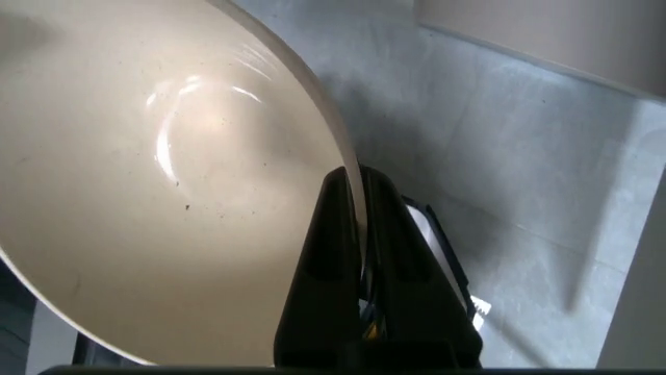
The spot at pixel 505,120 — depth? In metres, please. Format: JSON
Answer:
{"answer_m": 0.630}
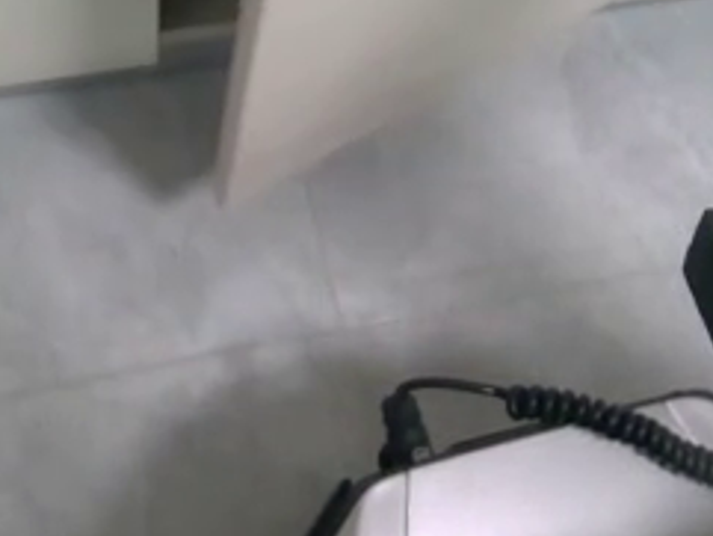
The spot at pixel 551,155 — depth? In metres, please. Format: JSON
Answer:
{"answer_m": 0.961}
